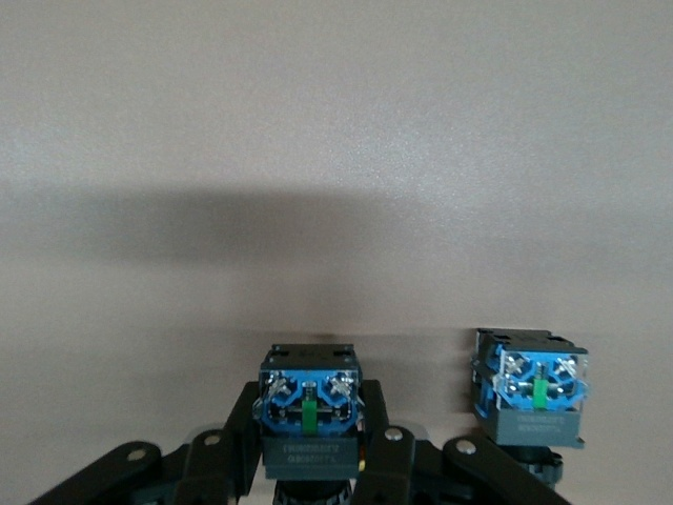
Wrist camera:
Query: Estimate the camera's range to the point at x=613, y=287. Round it. Reply in plain English.
Result: 17 centimeters.
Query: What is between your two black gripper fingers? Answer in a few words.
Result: A small blue and black boxy component
Query: I want to know how far the point at x=309, y=405 is from the camera. Round it. Reply in plain English.
Result: Approximately 13 centimeters.
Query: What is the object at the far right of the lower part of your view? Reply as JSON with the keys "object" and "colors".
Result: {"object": "small boxy electronic or mechanical component", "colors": ["blue", "black", "dark grey", "green"]}
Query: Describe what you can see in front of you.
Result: I see a plain, pale grey surface with soft shadows across it. Near the bottom are two similar boxy components with blue sides, dark tops and bases, and a green piece on the front. One sits between my black gripper fingers and the other is off to the right.
